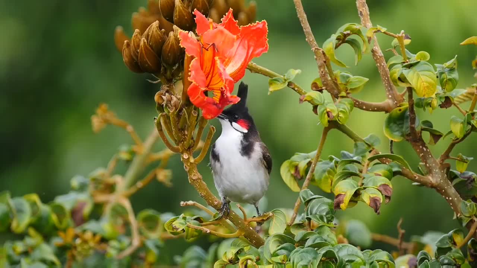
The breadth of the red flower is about 2.7 inches.
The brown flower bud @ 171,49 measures 0.8 inches across.
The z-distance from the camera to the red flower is 37.0 inches.
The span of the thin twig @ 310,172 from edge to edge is 0.2 inches.
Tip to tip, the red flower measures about 3.8 inches.
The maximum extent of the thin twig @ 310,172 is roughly 4.7 inches.
